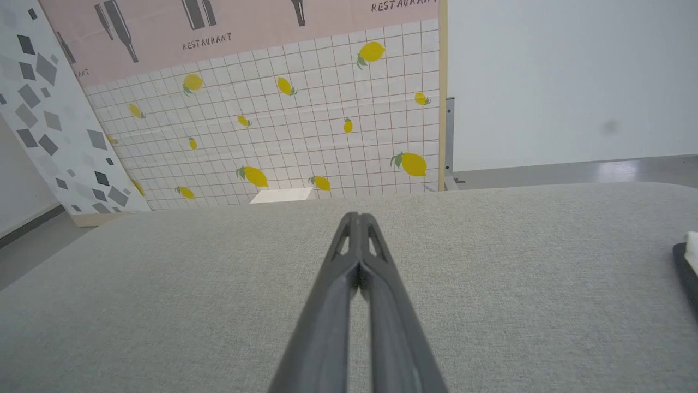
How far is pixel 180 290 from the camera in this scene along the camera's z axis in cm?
29.1

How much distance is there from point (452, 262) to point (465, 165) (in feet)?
2.88

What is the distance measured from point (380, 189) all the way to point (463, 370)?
789mm

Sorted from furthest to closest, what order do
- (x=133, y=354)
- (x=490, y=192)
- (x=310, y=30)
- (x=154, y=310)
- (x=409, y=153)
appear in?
(x=409, y=153), (x=310, y=30), (x=490, y=192), (x=154, y=310), (x=133, y=354)

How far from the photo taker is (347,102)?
2.735 feet

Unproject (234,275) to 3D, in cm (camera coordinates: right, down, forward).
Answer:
(-12.7, 9.0, 29.7)

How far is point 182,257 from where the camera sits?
348 millimetres

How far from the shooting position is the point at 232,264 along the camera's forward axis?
0.32m

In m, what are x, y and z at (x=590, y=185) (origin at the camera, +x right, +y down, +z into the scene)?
(0.350, -0.014, 0.381)

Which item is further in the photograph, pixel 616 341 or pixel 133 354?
pixel 133 354

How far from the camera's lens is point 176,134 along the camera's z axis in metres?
0.99

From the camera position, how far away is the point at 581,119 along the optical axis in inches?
35.74

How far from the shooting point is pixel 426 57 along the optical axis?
73.8 cm

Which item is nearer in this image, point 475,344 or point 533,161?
point 475,344

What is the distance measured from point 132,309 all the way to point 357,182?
0.76 meters

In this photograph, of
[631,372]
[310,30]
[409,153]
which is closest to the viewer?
[631,372]

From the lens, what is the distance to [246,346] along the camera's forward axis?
0.22 metres

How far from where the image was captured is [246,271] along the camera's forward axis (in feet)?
0.98

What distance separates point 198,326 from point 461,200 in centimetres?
35.0

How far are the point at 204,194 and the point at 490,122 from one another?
114.8 cm

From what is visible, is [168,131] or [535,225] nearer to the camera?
[535,225]

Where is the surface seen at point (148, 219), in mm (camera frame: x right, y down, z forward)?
(-385, 47, 505)

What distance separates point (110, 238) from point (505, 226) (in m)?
0.62
